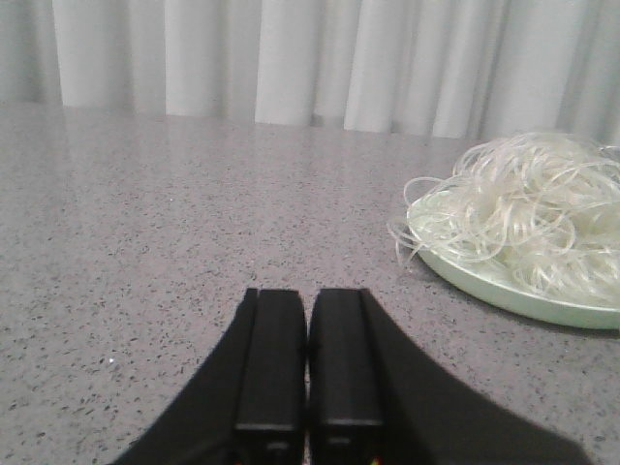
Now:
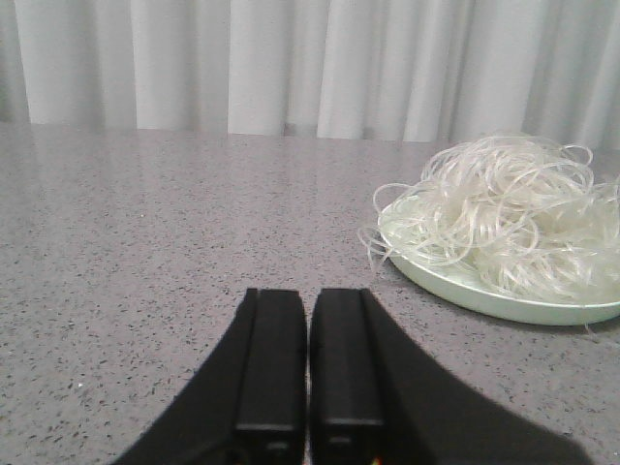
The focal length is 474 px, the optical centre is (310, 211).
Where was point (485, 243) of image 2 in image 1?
[519, 242]
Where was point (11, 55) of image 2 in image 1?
[46, 37]
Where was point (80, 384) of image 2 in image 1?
[112, 359]
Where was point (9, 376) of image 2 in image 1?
[42, 348]
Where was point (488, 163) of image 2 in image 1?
[525, 159]
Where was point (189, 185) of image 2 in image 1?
[217, 172]
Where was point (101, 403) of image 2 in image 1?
[131, 379]
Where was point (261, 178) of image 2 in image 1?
[288, 168]
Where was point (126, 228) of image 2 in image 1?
[155, 210]
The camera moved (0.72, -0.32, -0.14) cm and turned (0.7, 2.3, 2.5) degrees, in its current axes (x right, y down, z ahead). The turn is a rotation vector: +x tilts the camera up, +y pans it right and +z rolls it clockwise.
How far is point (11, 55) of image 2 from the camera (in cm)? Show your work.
Match in image 1: (46, 37)
Lens distortion: small
Without the rotation = (46, 37) rotated by (-0.7, -2.3, -2.5) degrees = (14, 52)
Parallax in x = 14 - 11 = 3 px, too small to triangulate
Depth ≈ 68.0 cm
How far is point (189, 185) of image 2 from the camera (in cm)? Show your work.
Match in image 1: (217, 172)
Lens distortion: small
Without the rotation = (217, 172) rotated by (-0.7, -2.3, -2.5) degrees = (196, 182)
Parallax in x = 196 - 189 = 7 px, too small to triangulate
Depth ≈ 47.9 cm
